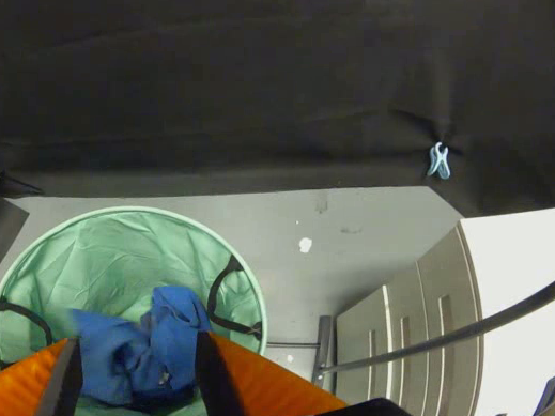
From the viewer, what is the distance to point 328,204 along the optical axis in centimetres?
122.1

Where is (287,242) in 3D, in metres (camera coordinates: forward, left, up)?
(1.152, -0.036, -0.126)

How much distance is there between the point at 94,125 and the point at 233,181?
513 millimetres

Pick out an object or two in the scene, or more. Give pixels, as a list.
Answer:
- thin metal rail [466,332]
- hamper [103,257]

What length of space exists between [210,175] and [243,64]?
47.1 cm

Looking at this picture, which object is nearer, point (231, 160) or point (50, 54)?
point (50, 54)

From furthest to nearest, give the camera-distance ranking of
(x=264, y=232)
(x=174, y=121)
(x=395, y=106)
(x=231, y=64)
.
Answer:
(x=264, y=232) > (x=395, y=106) > (x=174, y=121) > (x=231, y=64)

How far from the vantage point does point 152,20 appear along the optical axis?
535mm

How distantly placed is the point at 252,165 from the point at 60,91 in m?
0.622

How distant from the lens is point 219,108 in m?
0.811

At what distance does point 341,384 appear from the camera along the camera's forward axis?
0.765m

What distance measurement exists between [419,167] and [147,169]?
0.943 metres

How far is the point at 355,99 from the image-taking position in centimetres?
89.2

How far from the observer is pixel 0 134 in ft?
2.141

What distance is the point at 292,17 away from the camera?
618mm

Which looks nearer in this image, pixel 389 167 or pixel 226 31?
pixel 226 31

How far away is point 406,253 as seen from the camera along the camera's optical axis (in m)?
1.121

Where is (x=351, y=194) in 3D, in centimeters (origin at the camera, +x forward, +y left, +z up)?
(124.1, -27.4, 5.3)
